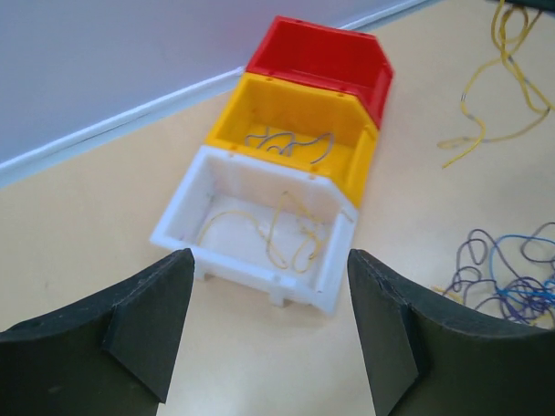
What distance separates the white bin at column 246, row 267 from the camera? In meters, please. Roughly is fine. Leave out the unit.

0.31

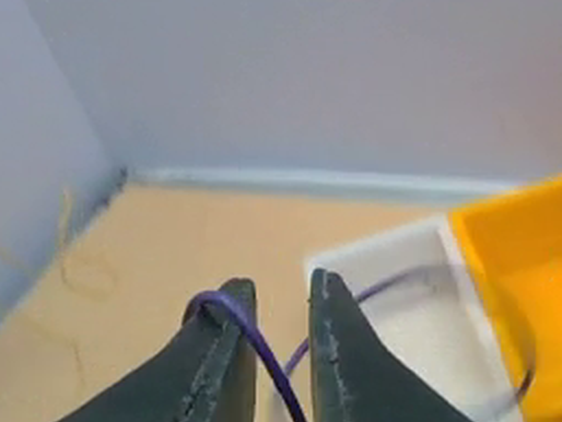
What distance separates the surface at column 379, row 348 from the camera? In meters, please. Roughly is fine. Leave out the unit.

0.11

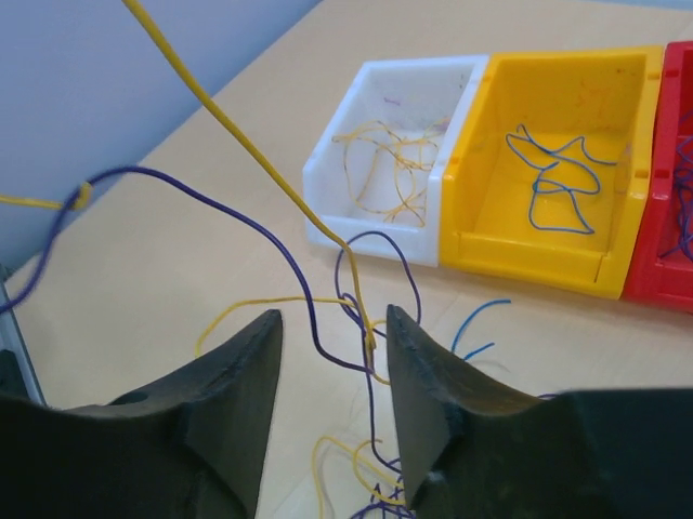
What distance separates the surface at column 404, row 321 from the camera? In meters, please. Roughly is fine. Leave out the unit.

0.13

